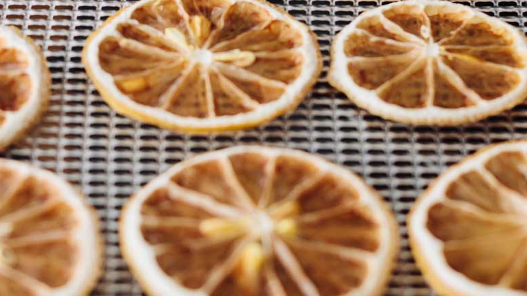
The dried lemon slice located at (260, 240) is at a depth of 358 millimetres.
